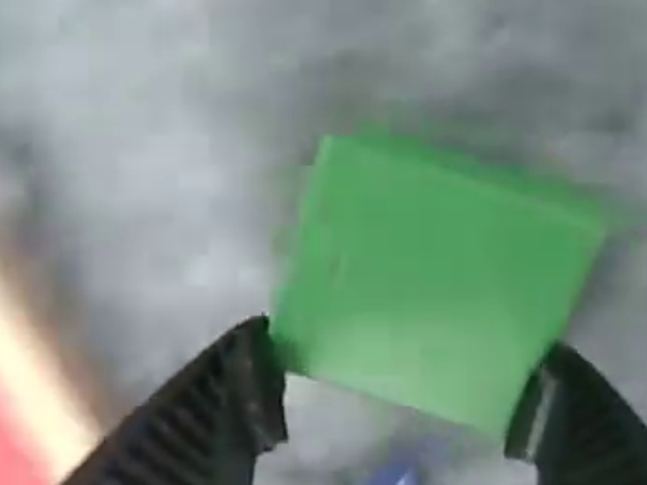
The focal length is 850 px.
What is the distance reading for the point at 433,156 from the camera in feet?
0.352

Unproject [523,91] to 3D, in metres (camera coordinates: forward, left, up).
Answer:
(0.111, -0.027, 0.020)

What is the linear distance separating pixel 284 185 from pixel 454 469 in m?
0.055

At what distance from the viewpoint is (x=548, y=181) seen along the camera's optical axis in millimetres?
114

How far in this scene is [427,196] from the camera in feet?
0.339

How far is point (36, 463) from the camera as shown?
0.138 metres

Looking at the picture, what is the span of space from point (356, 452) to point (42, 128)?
7.0 centimetres

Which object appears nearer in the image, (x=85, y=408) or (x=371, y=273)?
(x=371, y=273)

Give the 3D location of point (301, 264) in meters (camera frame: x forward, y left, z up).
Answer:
(0.110, 0.003, -0.003)

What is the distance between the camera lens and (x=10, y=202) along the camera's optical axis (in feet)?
0.418

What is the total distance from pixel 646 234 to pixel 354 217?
0.043m

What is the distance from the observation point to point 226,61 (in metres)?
0.115

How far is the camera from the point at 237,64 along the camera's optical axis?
11.5 cm

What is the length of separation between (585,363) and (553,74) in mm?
38

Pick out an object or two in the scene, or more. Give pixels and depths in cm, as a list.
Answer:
- green square (437, 271): 10.7 cm

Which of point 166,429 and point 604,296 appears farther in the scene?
point 604,296

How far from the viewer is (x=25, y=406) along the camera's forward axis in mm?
132
